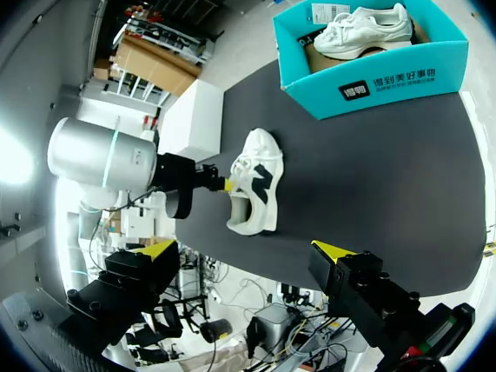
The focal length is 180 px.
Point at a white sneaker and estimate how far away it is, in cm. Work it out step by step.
Location: (256, 171)
Endpoints: (248, 235), (262, 129)
Apparent size = √((262 - 248)² + (235 - 129)²) = 107 px
Actual size ≈ 27.4 cm
Distance from the camera = focal length × actual size / apparent size = 180 × 27.4 / 107 = 46.1 cm
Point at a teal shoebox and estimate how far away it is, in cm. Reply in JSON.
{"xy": [367, 76], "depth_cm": 22.9}
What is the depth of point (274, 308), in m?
1.009
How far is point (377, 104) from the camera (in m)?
0.300
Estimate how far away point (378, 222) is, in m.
0.287
